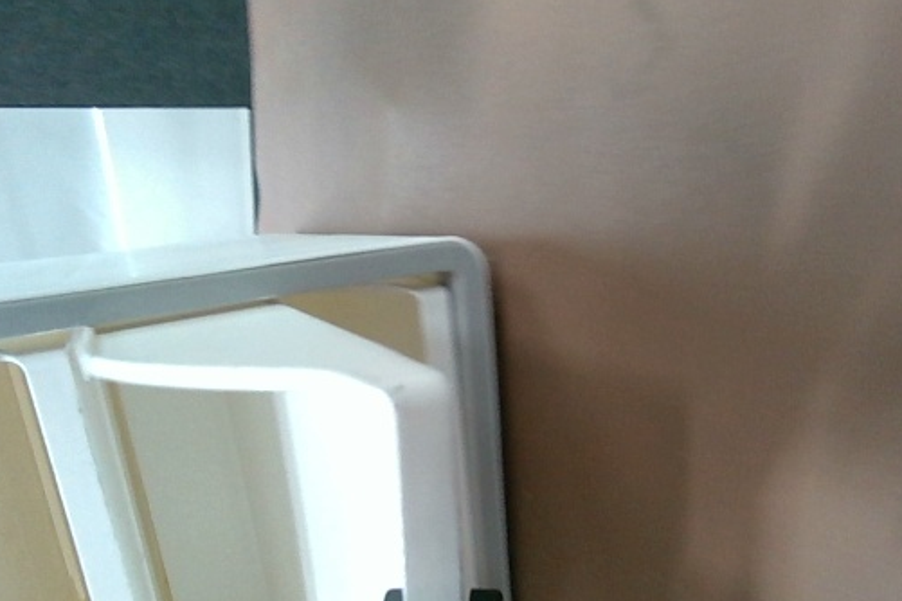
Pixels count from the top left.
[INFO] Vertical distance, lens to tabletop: 135 mm
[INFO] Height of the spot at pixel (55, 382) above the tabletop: 159 mm
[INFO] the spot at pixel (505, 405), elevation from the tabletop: 0 mm
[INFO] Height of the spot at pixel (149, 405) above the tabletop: 133 mm
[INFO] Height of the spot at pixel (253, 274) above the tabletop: 95 mm
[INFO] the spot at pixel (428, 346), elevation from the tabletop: 29 mm
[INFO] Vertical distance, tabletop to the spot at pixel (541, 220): 0 mm
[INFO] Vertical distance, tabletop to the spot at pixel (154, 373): 132 mm
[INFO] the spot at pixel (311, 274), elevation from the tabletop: 76 mm
